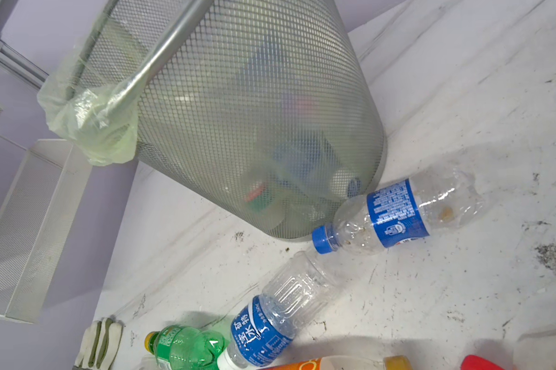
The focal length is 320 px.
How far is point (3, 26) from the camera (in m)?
0.62
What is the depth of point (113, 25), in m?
0.36
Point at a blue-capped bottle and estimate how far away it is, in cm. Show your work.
Location: (431, 202)
Edges: (384, 187), (406, 240)
Span in the image = sqrt((406 - 384)^2 + (240 - 187)^2) = 57 px
Physical span: about 5.2 cm
Depth = focal length * physical span / span in the image = 320 * 5.2 / 57 = 29.2 cm
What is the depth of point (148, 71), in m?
0.19
